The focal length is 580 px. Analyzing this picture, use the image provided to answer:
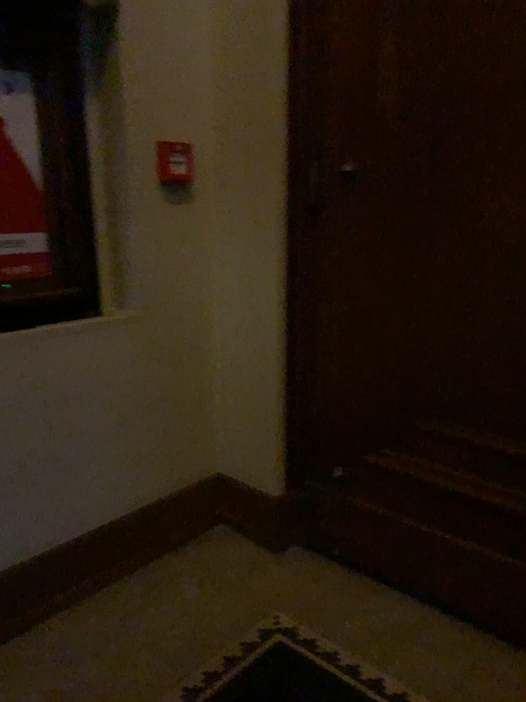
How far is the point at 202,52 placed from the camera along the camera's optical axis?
2102mm

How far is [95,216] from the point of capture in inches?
74.9

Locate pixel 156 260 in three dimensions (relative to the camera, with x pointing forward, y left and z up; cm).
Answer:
(208, 38, 30)

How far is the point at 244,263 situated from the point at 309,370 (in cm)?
48

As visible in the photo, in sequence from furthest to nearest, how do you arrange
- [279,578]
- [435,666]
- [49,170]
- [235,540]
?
1. [235,540]
2. [279,578]
3. [49,170]
4. [435,666]

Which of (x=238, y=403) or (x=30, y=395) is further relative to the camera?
(x=238, y=403)

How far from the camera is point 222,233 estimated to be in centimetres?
226

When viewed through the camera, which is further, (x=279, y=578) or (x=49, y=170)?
(x=279, y=578)

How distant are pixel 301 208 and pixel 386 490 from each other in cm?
104

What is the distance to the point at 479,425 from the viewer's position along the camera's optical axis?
177 cm

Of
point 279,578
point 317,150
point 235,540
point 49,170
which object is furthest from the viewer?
point 235,540

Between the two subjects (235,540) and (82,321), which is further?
(235,540)

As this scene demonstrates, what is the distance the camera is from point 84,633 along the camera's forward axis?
1.85m

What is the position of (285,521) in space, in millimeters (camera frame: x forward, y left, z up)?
(2301, -91, -705)

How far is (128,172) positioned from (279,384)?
3.07 ft

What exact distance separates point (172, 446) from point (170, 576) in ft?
1.55

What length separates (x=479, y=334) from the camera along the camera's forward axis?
5.70ft

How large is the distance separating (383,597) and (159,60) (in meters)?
2.00

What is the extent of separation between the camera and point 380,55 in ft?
5.82

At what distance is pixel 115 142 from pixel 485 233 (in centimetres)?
125

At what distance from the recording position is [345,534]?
2.19 meters

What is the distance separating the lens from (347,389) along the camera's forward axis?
81.9 inches

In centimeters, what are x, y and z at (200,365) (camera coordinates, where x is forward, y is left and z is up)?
(234, 25, -9)
